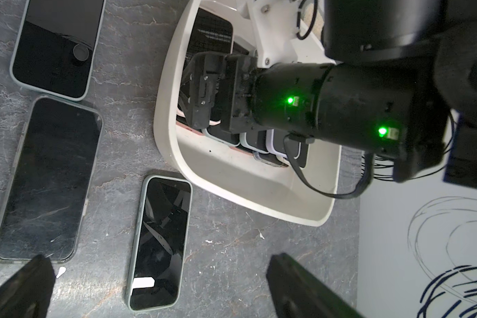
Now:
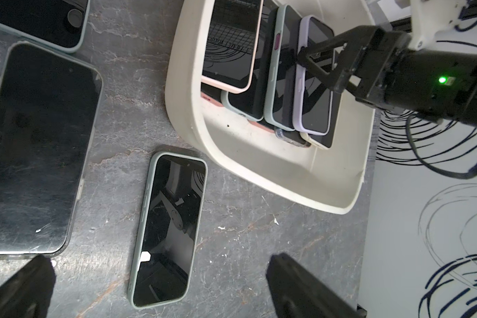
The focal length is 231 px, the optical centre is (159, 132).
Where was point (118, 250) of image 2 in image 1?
[117, 260]
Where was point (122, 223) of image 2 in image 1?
[119, 236]
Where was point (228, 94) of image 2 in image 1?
[207, 126]
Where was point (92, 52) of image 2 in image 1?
[94, 99]
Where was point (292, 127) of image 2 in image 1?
[266, 150]
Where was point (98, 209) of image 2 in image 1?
[99, 224]
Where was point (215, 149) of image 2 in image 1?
[189, 171]
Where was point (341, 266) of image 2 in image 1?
[334, 281]
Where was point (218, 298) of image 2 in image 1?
[209, 307]
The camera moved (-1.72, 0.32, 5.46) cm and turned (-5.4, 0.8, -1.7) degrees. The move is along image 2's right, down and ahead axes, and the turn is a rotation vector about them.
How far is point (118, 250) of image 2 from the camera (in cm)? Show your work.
In image 1: (117, 260)
Lens distortion: small, but non-square pixels can throw off triangulation
Depth ≈ 22.8 cm
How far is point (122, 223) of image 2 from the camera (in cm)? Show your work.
In image 1: (119, 236)
Lens distortion: small, but non-square pixels can throw off triangulation
Depth ≈ 22.9 cm
